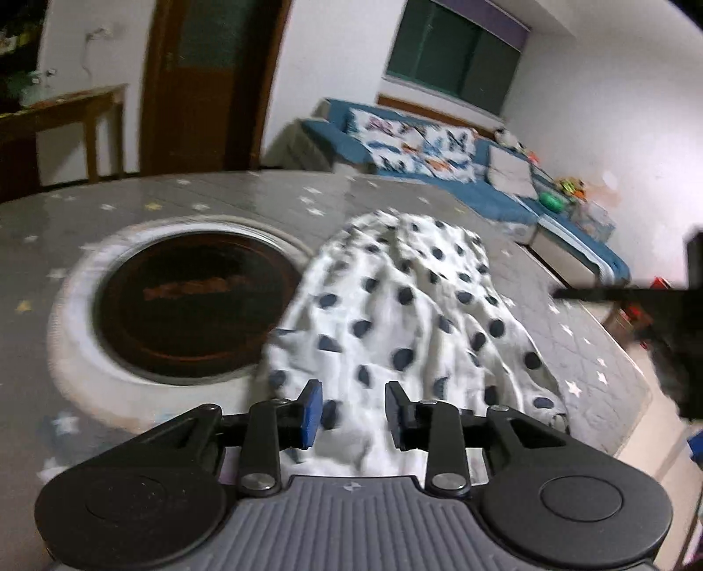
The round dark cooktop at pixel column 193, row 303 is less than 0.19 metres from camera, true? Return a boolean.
False
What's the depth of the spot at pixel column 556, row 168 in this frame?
Around 2.74 metres.
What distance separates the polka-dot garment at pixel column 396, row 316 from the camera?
Around 0.29 metres.
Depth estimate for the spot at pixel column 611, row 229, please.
Around 2.22 metres.
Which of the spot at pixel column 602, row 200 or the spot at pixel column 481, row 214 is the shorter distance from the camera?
The spot at pixel column 481, row 214.
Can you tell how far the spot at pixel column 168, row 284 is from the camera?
Around 0.30 metres.
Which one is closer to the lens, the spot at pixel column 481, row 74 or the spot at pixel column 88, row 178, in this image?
The spot at pixel column 88, row 178.
